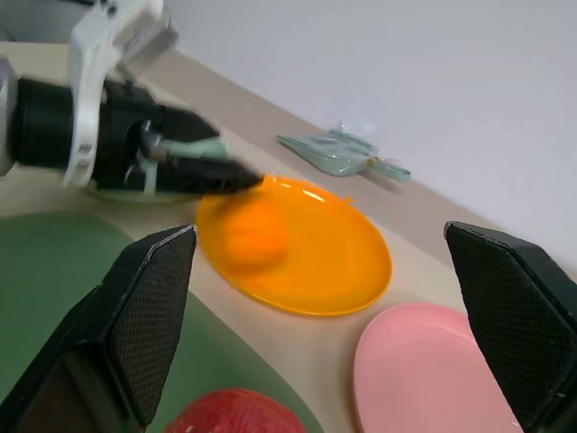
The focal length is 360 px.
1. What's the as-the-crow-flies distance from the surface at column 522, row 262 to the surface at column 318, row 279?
26.8 cm
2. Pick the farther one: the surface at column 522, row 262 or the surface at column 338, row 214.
the surface at column 338, row 214
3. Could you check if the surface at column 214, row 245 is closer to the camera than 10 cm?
no
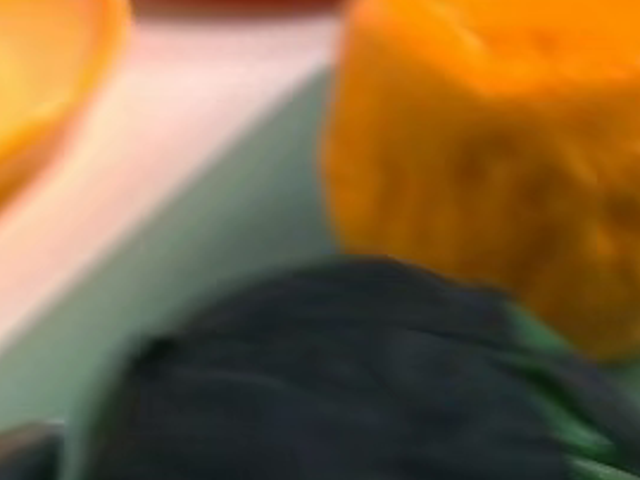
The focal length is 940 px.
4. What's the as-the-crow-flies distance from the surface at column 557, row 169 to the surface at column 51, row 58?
17.9 cm
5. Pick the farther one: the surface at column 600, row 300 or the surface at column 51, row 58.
the surface at column 51, row 58
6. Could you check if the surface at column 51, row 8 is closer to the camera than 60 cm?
yes
